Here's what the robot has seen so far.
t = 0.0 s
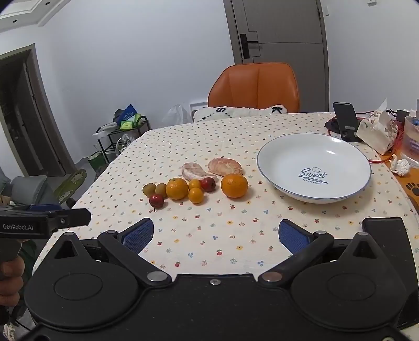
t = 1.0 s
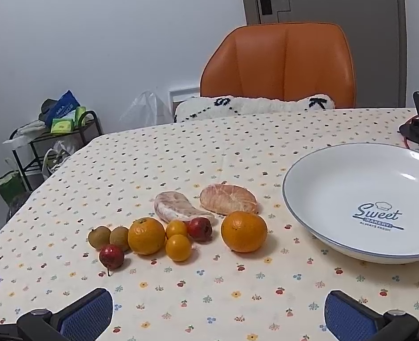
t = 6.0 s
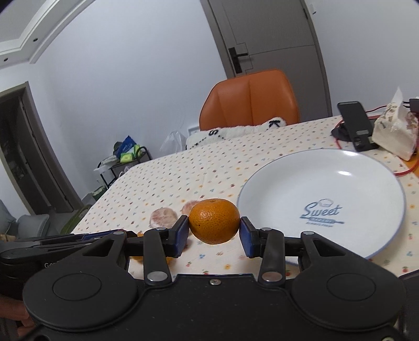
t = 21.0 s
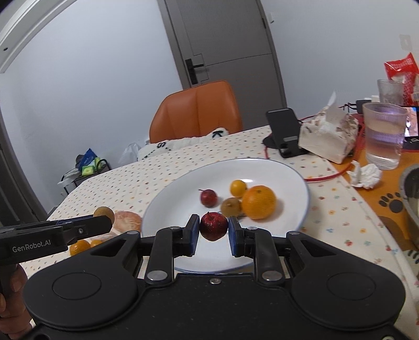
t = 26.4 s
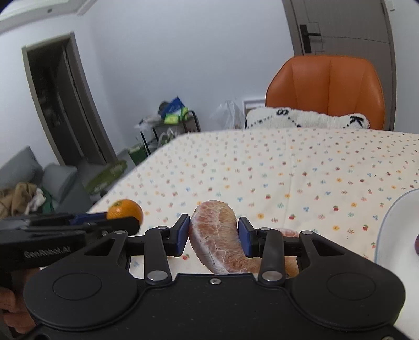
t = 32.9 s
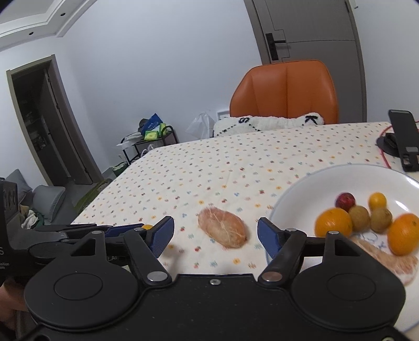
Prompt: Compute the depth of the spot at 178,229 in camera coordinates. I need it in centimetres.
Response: 25.6

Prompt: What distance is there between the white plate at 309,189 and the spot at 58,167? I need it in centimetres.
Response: 399.7

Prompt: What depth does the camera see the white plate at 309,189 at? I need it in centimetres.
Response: 20.5

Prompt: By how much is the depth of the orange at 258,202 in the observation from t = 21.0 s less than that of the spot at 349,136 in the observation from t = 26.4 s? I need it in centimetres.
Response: 11.1

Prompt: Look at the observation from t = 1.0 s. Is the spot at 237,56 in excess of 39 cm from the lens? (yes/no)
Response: yes

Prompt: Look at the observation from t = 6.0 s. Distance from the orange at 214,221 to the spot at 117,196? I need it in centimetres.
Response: 41.5

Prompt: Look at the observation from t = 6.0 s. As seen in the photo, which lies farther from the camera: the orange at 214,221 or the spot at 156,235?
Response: orange at 214,221

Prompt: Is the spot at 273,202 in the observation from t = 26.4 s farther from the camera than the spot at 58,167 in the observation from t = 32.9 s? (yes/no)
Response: no

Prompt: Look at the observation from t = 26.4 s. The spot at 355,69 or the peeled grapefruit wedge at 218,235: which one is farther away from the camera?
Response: spot at 355,69

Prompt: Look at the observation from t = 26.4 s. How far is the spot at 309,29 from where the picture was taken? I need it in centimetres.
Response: 103.9

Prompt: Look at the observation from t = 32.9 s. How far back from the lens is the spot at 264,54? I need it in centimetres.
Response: 132.5

